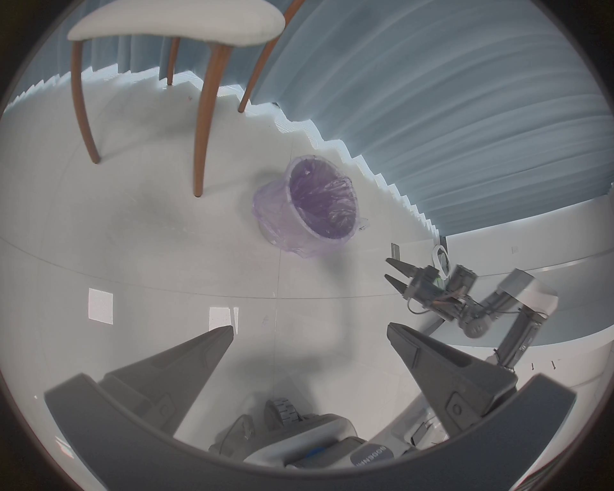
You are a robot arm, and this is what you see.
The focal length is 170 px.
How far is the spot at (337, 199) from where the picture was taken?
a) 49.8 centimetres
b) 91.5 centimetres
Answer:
a
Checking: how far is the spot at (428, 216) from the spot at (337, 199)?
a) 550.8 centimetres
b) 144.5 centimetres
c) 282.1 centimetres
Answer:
b
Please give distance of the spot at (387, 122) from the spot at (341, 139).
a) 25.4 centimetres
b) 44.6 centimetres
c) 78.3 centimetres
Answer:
a
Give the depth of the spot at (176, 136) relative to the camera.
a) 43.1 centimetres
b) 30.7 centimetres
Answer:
a
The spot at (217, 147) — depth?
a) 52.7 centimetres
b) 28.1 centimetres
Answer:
a
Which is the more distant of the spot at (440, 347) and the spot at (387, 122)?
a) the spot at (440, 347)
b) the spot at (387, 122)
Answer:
b
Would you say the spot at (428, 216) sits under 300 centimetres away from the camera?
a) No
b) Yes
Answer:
b
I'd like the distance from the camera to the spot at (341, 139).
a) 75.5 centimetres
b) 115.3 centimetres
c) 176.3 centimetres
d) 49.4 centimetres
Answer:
a
